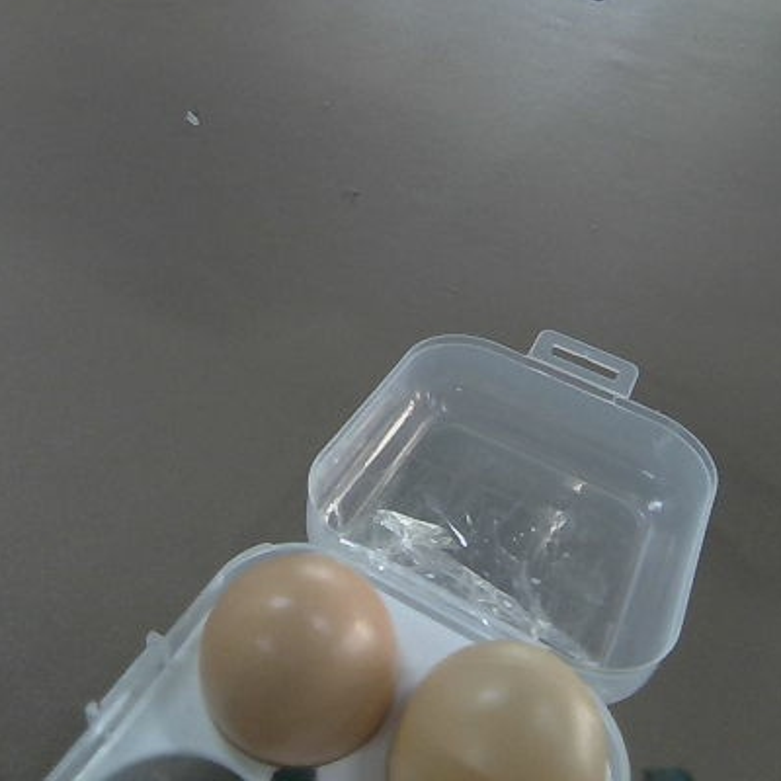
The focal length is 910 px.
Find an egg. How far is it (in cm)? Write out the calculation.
Location: (301, 649)
Edge pixels: (200, 658), (397, 658)
Apparent size = 397 − 200 = 197 px
Actual size ≈ 4.1 cm
Distance = focal length × actual size ÷ apparent size = 910 × 4.1 ÷ 197 = 18.9 cm
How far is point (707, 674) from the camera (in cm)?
25.0
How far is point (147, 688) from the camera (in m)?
0.19
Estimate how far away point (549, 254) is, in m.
0.39
